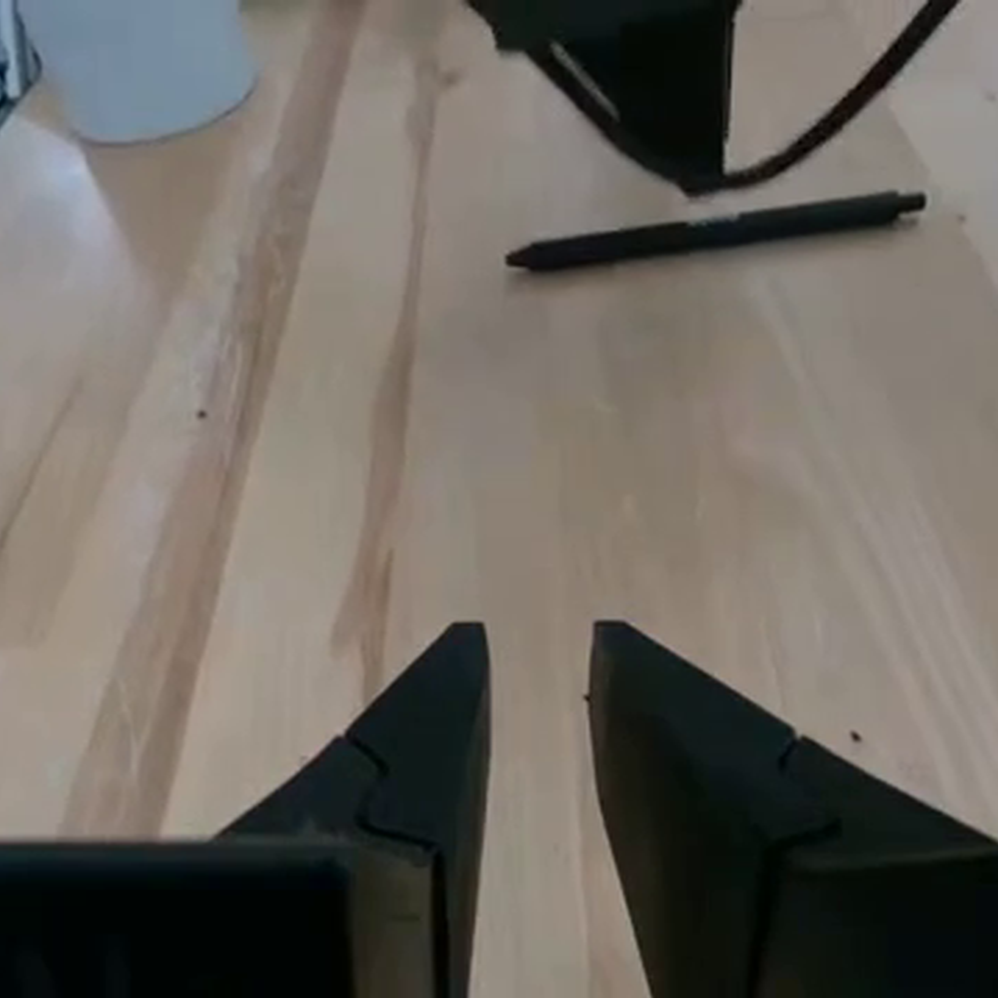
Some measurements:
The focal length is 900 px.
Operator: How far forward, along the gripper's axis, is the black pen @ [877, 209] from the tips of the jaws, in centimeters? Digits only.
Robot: 22.9
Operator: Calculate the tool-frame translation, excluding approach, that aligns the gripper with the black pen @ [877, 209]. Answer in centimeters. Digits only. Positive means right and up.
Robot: 13.7, 4.3
